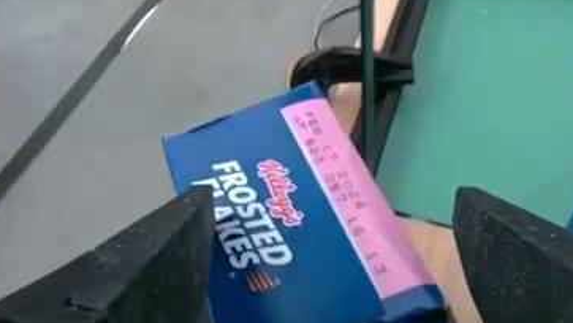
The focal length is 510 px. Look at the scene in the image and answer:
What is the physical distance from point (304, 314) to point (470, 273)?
0.033 m

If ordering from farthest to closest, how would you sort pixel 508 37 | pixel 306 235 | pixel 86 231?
1. pixel 86 231
2. pixel 508 37
3. pixel 306 235

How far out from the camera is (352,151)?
119 mm

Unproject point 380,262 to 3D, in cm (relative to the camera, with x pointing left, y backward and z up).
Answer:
(-1.8, -10.1, -1.9)

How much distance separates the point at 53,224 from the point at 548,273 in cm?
145.5

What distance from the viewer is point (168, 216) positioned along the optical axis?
0.091 metres

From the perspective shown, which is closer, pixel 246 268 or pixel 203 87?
pixel 246 268

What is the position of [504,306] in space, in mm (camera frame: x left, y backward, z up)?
(-37, -89, -24)

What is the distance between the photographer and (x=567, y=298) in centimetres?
7.2

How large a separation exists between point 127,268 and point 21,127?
1.746 metres

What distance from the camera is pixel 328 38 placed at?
5.604 ft

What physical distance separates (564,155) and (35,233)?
4.427ft

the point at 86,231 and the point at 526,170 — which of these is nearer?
the point at 526,170

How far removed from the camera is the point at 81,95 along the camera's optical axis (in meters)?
1.666

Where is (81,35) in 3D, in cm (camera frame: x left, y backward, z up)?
(76.4, -187.6, 46.9)

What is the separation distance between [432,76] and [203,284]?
0.291 metres

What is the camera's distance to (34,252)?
4.329ft

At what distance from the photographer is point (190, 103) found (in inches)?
62.49

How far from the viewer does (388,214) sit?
0.108 m

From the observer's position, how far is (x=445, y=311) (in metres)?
0.098

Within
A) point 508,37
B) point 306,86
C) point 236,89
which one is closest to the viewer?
point 306,86

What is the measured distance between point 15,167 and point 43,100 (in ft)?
0.906

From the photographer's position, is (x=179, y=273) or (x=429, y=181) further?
(x=429, y=181)
